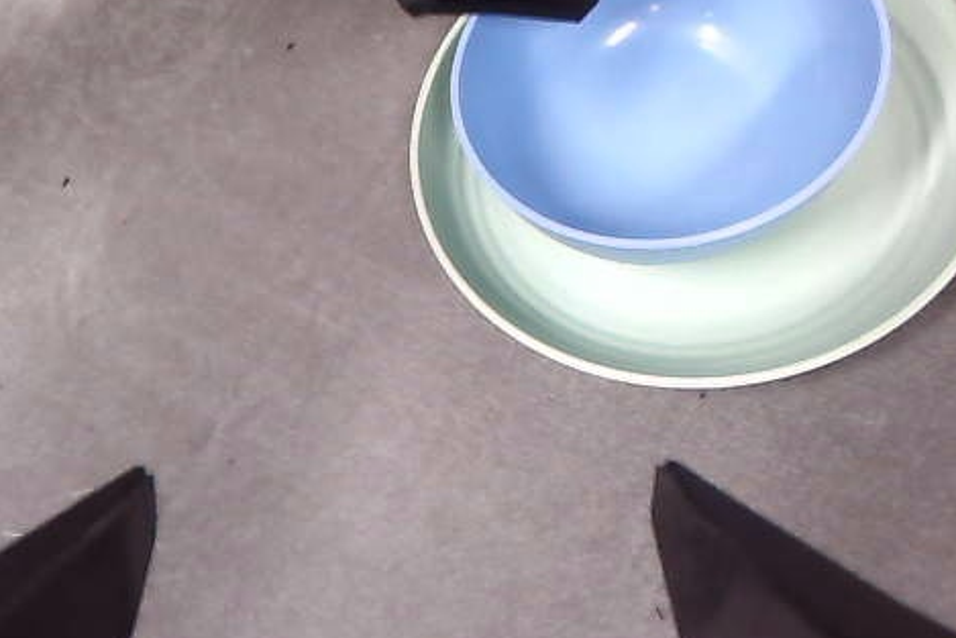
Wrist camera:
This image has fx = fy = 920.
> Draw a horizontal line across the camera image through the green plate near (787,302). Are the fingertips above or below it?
below
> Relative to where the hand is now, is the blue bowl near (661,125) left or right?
right
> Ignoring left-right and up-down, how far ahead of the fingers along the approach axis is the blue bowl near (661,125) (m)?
0.249 m
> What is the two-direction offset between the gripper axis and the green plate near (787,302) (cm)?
12.9 cm to the right; 5.0 cm down
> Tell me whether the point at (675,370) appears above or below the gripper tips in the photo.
above
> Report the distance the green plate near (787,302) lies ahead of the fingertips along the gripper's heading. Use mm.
183 mm
